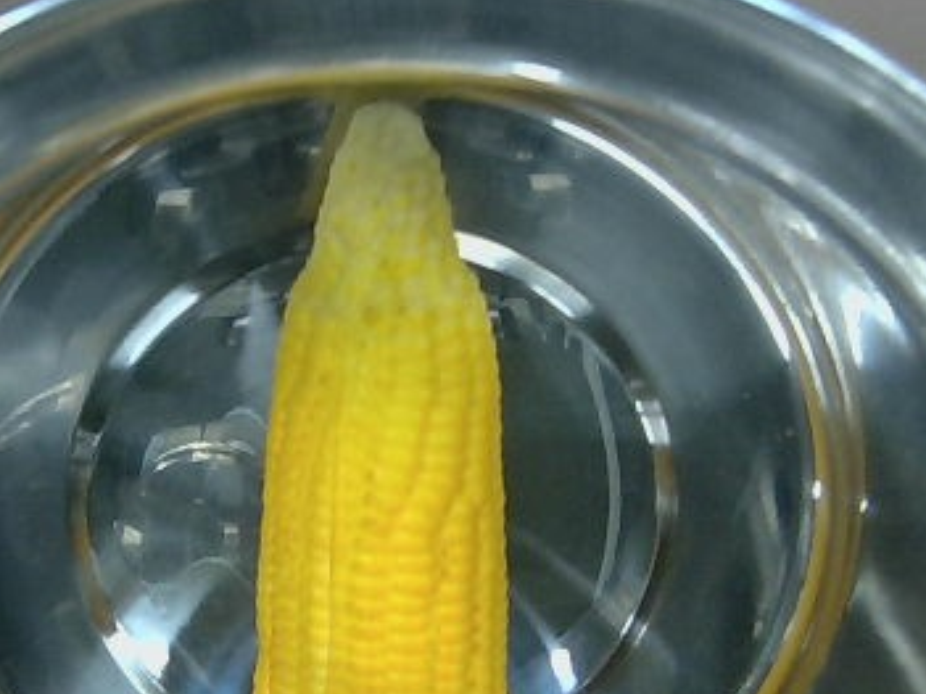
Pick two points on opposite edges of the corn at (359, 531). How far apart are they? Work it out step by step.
Actual size ≈ 4.5 cm
Opposite edges: (262, 531), (502, 531)
Apparent size = 502 − 262 = 240 px
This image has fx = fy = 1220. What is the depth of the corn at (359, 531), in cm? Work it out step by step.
Distance from the camera = focal length × actual size / apparent size = 1220 × 4.5 / 240 = 22.9 cm
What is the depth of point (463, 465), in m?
0.217
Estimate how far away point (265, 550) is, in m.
0.233
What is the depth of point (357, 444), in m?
0.214
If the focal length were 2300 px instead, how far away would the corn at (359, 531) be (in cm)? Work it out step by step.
Distance from the camera = focal length × actual size / apparent size = 2300 × 4.5 / 240 = 43.1 cm
